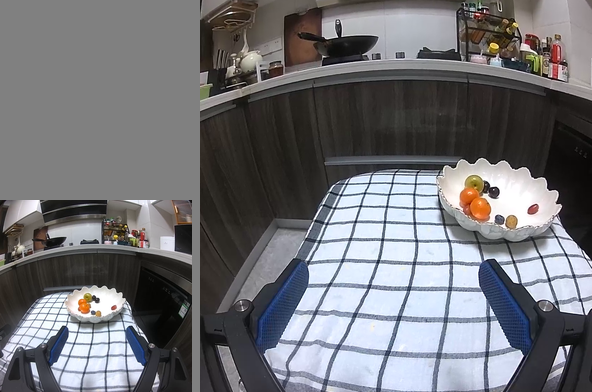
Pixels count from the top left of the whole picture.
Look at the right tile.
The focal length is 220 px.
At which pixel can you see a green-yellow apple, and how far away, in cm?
(474, 183), 49.0 cm

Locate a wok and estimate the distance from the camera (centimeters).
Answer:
[347,44], 78.6 centimeters

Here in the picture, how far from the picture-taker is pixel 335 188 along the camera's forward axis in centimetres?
55.8

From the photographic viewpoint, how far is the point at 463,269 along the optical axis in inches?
13.08

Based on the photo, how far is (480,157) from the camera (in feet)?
2.79

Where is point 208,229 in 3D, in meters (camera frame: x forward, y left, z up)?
(0.588, 0.715, -0.123)

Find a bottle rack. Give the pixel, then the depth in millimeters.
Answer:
[491,35], 867 millimeters

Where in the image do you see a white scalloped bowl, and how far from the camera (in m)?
(534, 230), 0.317 m

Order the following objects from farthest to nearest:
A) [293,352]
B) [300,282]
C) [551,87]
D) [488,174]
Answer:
[551,87]
[488,174]
[293,352]
[300,282]

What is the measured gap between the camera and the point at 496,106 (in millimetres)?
731

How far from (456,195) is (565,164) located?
560mm

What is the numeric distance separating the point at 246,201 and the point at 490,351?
1.06 m

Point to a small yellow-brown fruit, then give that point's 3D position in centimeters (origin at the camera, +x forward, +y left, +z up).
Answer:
(511, 221), at (39.0, -23.3, -5.1)

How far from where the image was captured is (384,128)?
2.677 feet

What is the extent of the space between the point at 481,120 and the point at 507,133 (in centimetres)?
13.7

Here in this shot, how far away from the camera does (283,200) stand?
1.02 metres

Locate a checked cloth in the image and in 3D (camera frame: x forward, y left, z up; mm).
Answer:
(396,277), at (323, -1, -129)

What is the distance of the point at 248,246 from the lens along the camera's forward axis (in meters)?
0.85

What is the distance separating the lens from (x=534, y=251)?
1.125 feet

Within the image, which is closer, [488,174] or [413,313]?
[413,313]

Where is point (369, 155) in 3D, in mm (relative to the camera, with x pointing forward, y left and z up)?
(880, 111, 165)

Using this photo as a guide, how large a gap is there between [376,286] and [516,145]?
81.8cm

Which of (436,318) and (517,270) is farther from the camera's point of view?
(517,270)
